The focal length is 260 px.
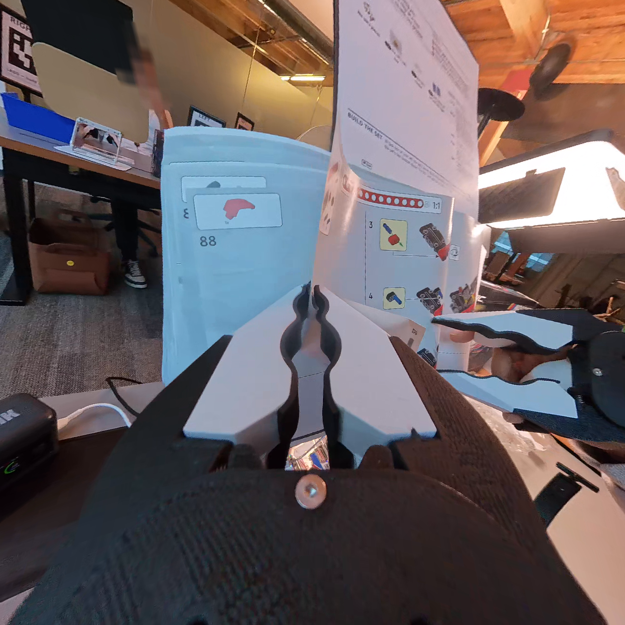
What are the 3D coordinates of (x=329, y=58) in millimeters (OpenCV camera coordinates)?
(231, -3367, 3479)

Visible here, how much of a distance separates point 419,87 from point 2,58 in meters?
2.179

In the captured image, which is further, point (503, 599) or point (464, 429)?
point (464, 429)

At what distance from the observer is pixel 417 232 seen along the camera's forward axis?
0.737ft

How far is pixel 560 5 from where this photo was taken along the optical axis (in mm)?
2770

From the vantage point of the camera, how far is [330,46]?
3.207 m

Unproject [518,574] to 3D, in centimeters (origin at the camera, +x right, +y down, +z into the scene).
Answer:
(3.2, 4.1, 4.1)

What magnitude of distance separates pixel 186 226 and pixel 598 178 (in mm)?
474

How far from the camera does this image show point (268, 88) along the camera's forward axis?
3.043 m

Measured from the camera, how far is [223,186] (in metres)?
0.143

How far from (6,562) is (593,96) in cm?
496.9

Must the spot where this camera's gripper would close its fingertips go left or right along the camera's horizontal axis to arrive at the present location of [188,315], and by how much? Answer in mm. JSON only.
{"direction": "left", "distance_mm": 69}

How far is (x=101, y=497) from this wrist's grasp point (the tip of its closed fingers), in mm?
120

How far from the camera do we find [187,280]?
5.62 inches

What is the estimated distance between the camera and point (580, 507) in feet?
1.542

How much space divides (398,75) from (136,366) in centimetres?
137.2

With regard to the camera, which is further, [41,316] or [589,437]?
[41,316]

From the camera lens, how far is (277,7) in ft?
9.551

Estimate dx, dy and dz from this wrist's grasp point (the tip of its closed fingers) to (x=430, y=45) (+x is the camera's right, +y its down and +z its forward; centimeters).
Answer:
(13.2, -28.4, 14.1)

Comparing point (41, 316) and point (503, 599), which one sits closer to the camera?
point (503, 599)

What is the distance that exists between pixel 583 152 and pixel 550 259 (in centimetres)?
626.7

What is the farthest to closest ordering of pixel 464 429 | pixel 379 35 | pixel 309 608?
pixel 379 35, pixel 464 429, pixel 309 608

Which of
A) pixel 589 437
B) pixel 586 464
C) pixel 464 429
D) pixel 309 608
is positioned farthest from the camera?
pixel 586 464

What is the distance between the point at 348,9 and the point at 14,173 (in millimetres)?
1427

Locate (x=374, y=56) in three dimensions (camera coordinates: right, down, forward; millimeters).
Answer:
(54, -222, 228)

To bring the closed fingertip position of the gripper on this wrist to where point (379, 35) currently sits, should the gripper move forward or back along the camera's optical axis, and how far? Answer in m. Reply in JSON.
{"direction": "forward", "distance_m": 0.079}

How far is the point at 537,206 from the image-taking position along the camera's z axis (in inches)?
13.94
